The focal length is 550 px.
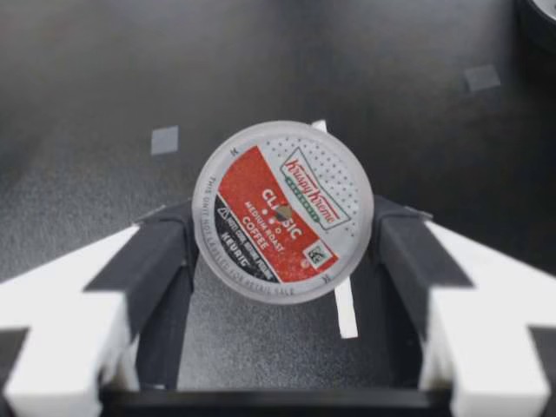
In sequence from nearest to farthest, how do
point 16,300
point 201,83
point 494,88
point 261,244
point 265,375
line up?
point 16,300
point 261,244
point 265,375
point 494,88
point 201,83

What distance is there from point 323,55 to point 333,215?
1.001ft

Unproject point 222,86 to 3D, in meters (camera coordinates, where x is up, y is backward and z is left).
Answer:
(0.094, -0.401, 0.038)

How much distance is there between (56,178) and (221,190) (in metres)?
0.31

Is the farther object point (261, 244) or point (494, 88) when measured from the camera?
point (494, 88)

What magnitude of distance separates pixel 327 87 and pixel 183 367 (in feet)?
0.68

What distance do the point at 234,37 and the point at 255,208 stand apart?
33.9 centimetres

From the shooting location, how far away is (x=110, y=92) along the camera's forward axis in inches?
16.67

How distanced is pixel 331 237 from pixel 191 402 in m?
0.06

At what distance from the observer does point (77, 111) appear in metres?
0.42

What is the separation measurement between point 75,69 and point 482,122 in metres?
0.32

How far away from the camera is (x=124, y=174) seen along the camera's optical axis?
1.243 ft

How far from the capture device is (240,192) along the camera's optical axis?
0.384 ft

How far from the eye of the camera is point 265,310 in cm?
30.5

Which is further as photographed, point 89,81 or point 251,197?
point 89,81

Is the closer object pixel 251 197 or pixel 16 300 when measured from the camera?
pixel 16 300

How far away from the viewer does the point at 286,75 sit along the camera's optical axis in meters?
0.39

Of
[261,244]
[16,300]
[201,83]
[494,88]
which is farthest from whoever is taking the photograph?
[201,83]

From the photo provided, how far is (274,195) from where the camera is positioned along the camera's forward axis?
11.6 cm

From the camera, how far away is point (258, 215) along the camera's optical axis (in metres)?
0.12

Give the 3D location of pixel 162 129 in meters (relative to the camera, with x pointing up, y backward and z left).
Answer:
(0.062, -0.392, 0.080)

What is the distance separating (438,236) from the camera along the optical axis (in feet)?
0.30

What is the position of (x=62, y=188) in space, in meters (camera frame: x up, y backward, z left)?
(0.020, -0.385, 0.148)
